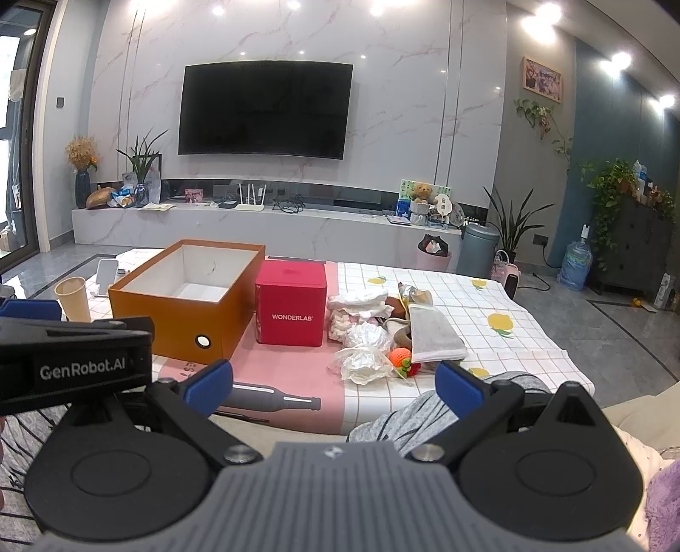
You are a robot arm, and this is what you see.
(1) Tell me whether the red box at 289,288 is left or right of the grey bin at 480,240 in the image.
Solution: left
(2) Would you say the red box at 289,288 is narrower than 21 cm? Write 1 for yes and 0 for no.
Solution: 1
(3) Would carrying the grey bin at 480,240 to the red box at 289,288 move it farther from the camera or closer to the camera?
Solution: closer
